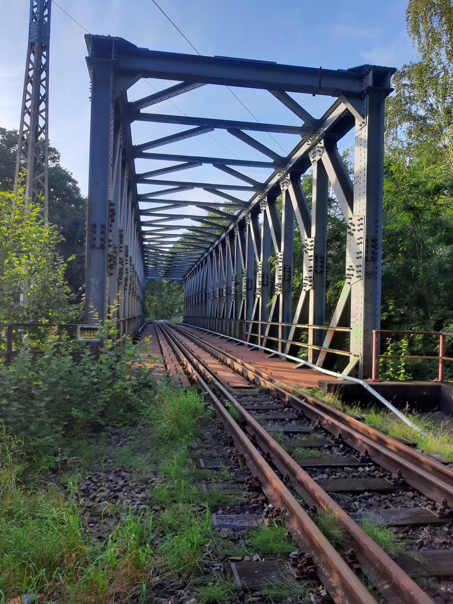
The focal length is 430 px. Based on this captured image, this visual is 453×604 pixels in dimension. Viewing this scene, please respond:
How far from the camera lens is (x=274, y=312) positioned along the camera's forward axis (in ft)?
46.3

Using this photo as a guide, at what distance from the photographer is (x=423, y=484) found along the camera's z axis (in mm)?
3697

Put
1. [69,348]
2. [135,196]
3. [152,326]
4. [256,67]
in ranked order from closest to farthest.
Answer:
[69,348] < [256,67] < [135,196] < [152,326]

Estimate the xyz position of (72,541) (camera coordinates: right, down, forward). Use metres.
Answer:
(-0.93, 1.45, 2.62)

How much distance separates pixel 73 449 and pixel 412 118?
1712 centimetres

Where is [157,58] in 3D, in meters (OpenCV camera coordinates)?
(-1.39, -4.88, 8.71)

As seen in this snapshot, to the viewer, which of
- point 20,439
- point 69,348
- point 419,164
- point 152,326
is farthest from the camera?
point 152,326

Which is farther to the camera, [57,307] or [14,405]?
[57,307]

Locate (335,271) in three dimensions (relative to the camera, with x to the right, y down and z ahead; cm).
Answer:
(355, -99, 1409)

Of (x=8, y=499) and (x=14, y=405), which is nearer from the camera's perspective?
(x=8, y=499)

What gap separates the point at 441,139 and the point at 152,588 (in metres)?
17.7

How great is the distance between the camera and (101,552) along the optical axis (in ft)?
8.65

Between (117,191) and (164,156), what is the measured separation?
2.89 metres

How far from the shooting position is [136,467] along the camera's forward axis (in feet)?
13.5

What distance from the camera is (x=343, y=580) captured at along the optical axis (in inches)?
87.6

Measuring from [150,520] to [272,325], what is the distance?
11.9 metres

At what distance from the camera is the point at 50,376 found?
5.07m

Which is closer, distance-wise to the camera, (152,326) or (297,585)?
(297,585)

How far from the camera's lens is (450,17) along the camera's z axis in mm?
12148

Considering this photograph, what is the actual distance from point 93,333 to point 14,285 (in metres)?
1.30

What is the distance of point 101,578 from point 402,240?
11335 millimetres

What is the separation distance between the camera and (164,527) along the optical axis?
297 centimetres

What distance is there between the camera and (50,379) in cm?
502
